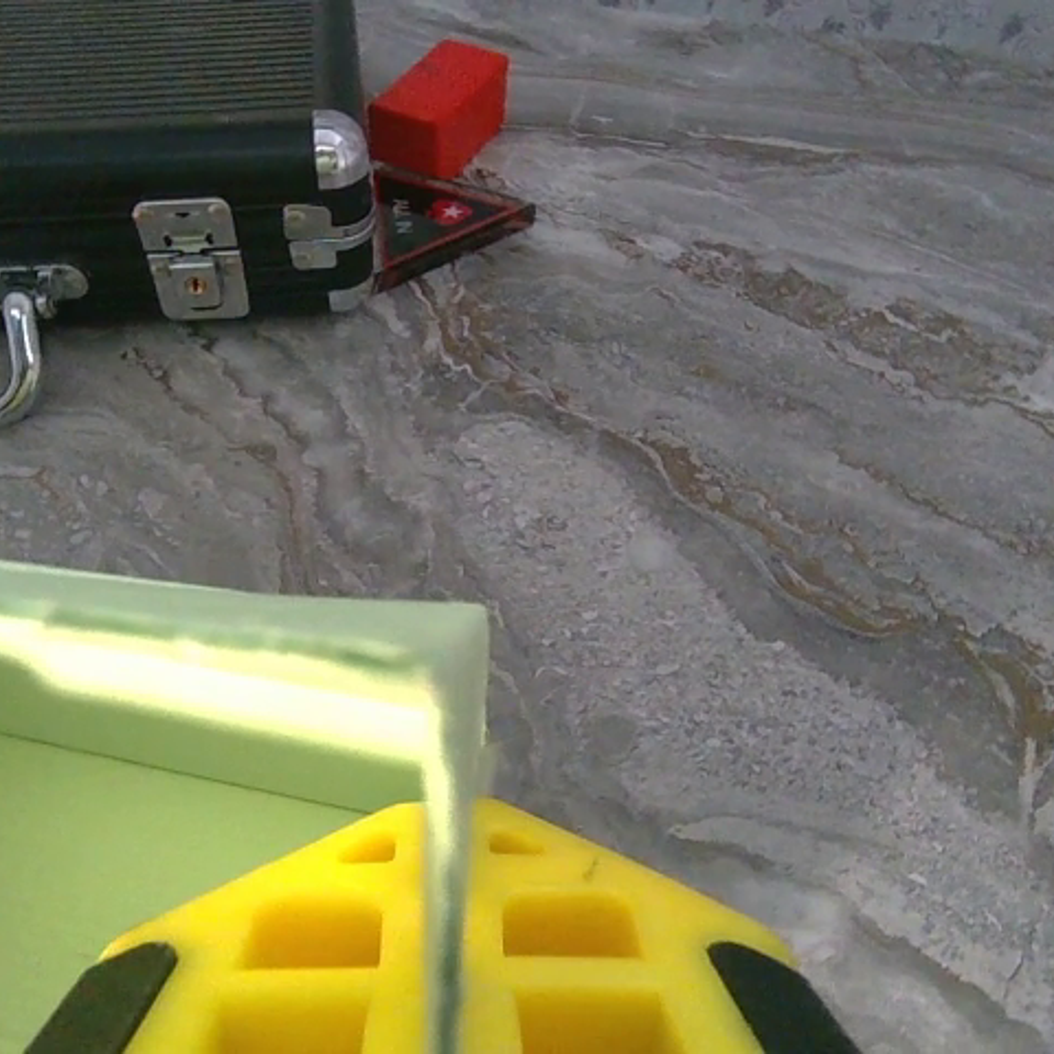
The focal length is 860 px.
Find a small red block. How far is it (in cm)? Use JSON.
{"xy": [444, 108], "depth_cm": 30.9}
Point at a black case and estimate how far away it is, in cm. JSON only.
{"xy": [157, 159], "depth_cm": 23.0}
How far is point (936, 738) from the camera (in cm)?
19.9
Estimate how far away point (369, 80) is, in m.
0.379
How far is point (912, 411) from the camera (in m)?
0.261
